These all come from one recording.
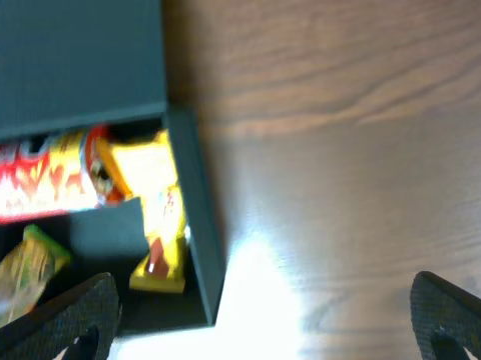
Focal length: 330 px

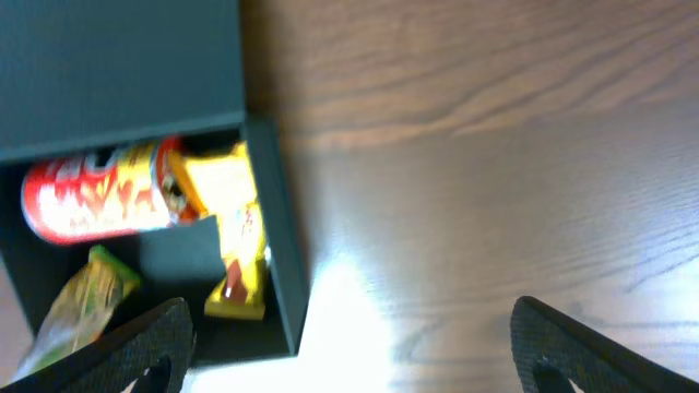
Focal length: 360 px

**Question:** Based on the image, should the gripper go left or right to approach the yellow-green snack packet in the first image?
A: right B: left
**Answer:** B

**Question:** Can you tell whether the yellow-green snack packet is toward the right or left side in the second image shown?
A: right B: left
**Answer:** B

